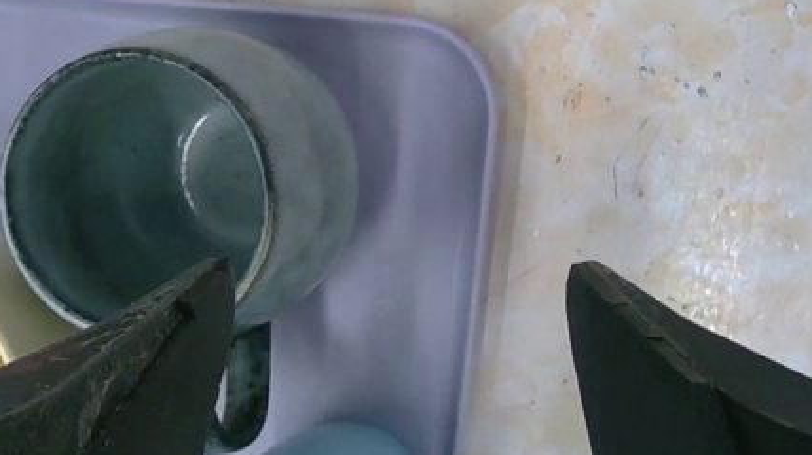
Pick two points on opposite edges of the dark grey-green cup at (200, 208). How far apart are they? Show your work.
Real size ≈ 9.0 cm
Opposite edges: (53, 74), (298, 297)
Size in the image = √((298 - 53)² + (297 - 74)²) = 331 px
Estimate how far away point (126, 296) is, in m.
0.22
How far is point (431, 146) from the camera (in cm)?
26.9
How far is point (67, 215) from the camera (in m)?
0.22
